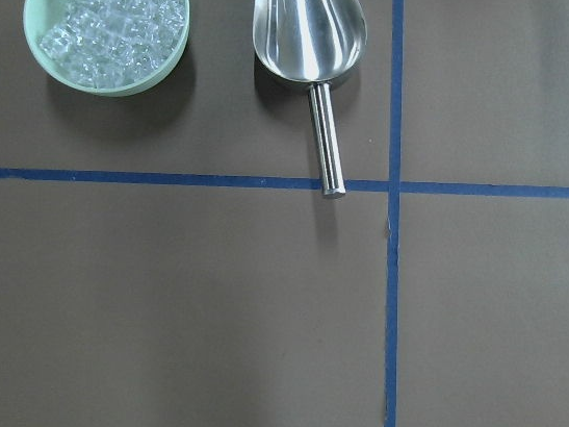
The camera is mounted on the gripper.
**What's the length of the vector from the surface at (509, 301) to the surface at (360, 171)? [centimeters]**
Close to 17.3 cm.

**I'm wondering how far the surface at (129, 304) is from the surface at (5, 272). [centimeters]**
I get 11.4 cm.

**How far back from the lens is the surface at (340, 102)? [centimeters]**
43.9 cm from the camera.

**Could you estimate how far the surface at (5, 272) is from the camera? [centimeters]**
About 42.9 cm from the camera.

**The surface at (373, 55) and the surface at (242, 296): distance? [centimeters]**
About 24.9 cm.

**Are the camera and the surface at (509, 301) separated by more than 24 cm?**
Yes.

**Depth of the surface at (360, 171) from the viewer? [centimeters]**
43.3 cm or so.

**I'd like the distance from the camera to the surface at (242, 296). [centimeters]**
I'd estimate 42.3 cm.

